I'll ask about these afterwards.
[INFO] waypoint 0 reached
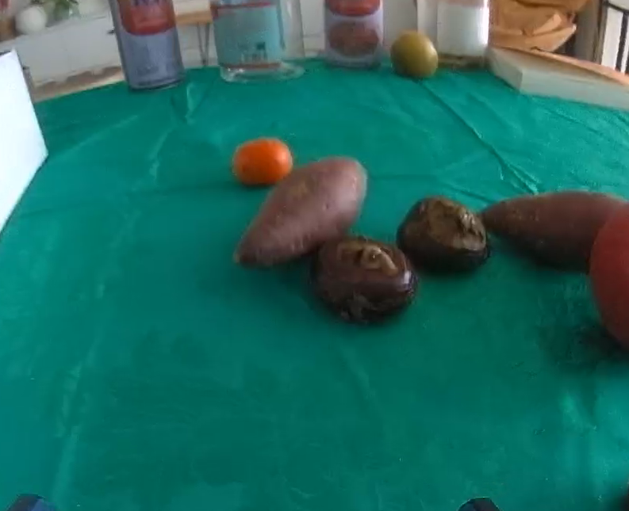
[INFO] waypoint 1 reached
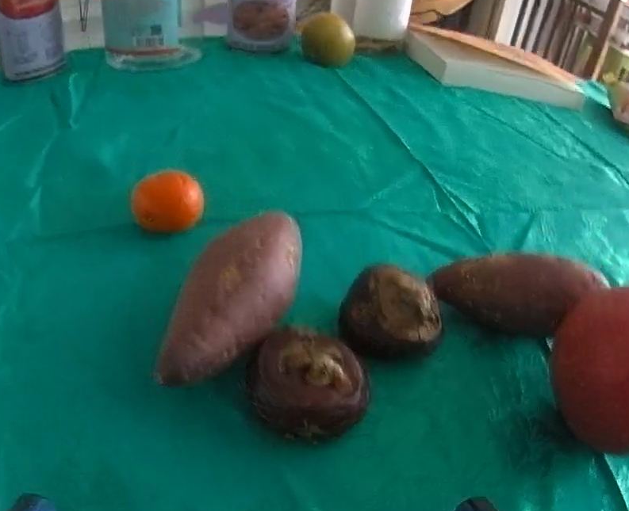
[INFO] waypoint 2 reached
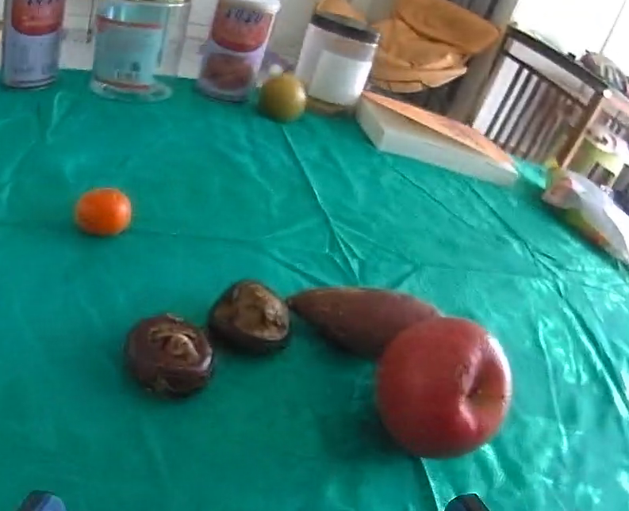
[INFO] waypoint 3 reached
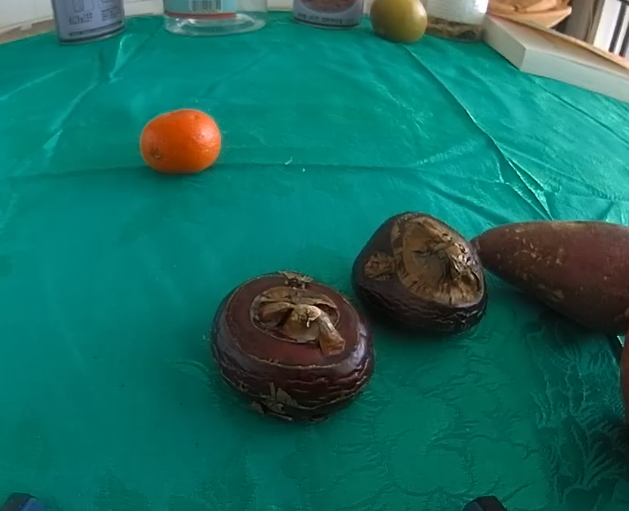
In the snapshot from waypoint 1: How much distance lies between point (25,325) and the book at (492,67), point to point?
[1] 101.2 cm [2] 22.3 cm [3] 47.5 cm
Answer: [3] 47.5 cm
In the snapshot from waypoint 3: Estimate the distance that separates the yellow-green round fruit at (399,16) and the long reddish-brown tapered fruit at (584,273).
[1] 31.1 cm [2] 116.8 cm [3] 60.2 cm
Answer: [1] 31.1 cm
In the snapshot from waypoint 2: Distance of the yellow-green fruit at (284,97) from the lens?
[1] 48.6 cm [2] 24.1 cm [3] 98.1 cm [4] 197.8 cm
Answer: [1] 48.6 cm
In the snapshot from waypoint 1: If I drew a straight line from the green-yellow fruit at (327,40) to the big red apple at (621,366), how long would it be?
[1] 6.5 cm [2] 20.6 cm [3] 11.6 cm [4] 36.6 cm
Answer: [4] 36.6 cm
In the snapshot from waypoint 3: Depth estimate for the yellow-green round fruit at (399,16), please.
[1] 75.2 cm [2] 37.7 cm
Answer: [2] 37.7 cm
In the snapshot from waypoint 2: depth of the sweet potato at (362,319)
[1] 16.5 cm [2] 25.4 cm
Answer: [2] 25.4 cm
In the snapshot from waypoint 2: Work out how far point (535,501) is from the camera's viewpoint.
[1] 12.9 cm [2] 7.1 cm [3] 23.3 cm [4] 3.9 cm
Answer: [3] 23.3 cm
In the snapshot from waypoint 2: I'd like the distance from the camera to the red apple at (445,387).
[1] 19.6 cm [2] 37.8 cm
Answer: [1] 19.6 cm
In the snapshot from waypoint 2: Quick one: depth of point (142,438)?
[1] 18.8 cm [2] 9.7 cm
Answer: [1] 18.8 cm
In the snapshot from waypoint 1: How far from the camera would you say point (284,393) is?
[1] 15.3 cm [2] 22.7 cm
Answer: [1] 15.3 cm
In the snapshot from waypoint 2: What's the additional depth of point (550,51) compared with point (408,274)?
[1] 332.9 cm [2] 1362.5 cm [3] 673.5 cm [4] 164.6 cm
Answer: [4] 164.6 cm
